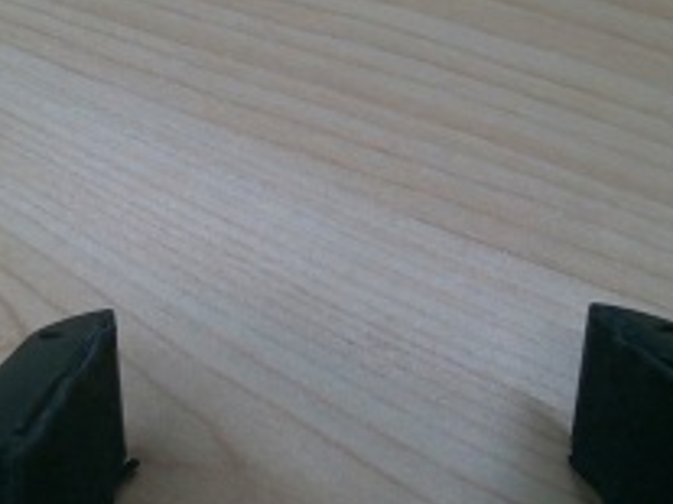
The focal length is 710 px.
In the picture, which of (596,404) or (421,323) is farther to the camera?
(421,323)

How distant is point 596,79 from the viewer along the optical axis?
0.15 m

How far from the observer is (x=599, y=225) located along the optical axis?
13.3 centimetres

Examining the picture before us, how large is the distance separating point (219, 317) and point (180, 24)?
0.245 ft

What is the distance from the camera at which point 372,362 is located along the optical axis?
0.378 feet

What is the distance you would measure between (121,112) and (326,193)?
0.05 metres

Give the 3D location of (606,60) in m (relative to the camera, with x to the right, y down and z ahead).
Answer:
(0.057, -0.041, 0.158)

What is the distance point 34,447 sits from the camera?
0.201 ft

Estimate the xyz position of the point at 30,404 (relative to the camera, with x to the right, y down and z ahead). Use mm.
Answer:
(-30, 15, 66)

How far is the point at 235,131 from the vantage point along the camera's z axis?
0.463 ft

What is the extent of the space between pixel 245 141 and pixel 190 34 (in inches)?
1.33

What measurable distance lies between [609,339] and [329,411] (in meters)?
0.04

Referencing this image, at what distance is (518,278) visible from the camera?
12.6 cm

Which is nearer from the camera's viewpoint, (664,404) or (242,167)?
(664,404)

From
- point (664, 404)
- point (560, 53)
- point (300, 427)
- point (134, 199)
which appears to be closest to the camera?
point (664, 404)

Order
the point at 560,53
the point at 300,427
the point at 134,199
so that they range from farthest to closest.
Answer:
1. the point at 560,53
2. the point at 134,199
3. the point at 300,427

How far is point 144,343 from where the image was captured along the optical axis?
0.377 feet

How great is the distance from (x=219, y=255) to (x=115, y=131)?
0.120 ft

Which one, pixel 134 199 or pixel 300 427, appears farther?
pixel 134 199

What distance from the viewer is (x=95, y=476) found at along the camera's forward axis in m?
0.08

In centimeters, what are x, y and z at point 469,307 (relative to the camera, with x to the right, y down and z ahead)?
(2.2, 1.0, 12.2)

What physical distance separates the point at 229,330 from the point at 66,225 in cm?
3.7

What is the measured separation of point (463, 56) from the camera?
0.16m
